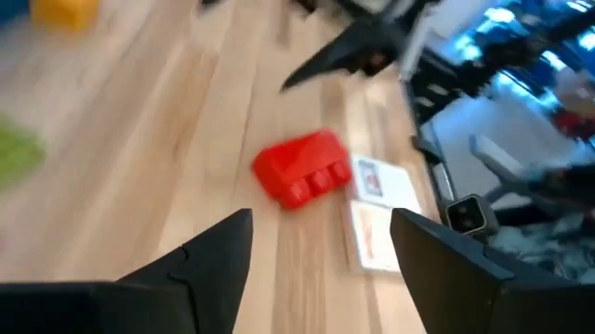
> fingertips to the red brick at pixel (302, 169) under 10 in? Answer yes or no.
yes
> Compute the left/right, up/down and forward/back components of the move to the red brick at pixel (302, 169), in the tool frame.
0.3 in to the left, then 1.4 in down, then 6.1 in forward
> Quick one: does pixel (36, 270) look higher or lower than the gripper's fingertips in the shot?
lower
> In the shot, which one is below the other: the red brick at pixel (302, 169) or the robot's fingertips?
the robot's fingertips
